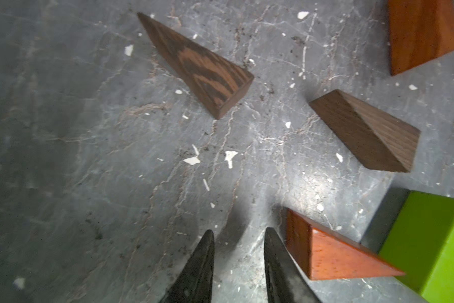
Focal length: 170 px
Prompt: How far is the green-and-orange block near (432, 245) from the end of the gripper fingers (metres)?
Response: 0.117

